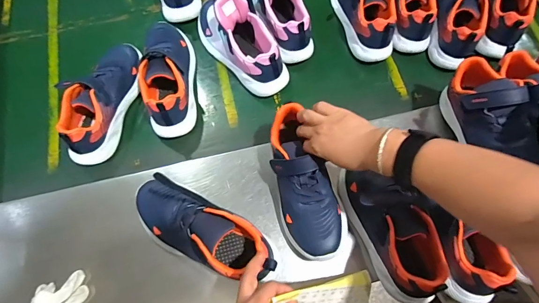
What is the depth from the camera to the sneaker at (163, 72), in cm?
65.1
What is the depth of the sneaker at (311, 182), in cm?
53.2
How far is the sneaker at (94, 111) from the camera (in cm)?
63.5
